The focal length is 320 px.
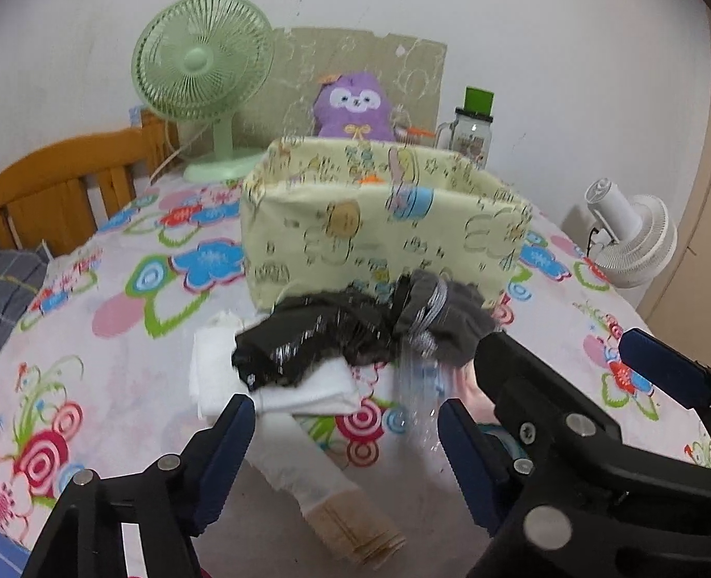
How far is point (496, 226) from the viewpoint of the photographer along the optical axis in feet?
0.65

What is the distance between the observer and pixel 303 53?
0.51 m

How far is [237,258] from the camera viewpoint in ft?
0.94

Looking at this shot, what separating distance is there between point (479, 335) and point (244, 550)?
16.4 cm

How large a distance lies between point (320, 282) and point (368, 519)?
0.488ft

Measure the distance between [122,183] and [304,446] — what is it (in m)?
0.76

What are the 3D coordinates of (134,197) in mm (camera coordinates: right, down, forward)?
(-533, -237, 620)

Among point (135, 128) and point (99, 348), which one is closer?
point (99, 348)

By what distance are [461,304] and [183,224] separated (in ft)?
1.09

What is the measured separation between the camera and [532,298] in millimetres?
279

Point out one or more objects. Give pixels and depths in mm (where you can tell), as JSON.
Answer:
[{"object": "rolled paper", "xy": [336, 498], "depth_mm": 114}, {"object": "wooden chair", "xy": [56, 198]}, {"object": "pale yellow fabric storage box", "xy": [383, 234], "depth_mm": 196}, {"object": "grey knitted glove", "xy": [450, 317], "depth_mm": 162}, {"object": "black cloth", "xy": [310, 343], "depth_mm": 150}]

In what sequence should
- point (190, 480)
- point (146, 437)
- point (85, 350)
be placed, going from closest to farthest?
1. point (190, 480)
2. point (146, 437)
3. point (85, 350)

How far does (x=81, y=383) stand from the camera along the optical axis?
6.19 inches

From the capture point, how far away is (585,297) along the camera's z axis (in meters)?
0.30

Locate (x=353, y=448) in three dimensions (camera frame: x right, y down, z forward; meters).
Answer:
(-0.001, 0.085, 0.155)

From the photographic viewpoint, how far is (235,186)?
454 millimetres

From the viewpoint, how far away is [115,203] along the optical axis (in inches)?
23.76

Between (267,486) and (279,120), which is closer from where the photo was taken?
(267,486)
